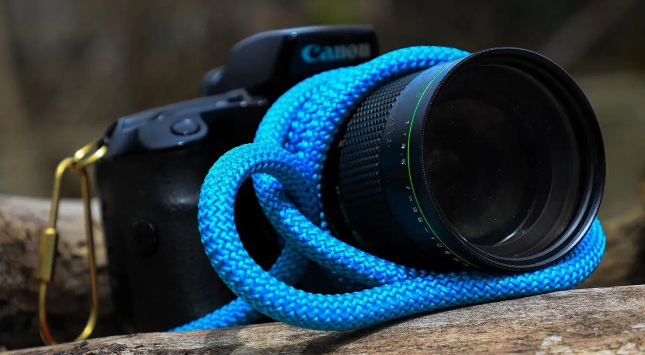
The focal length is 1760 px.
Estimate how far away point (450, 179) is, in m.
0.685
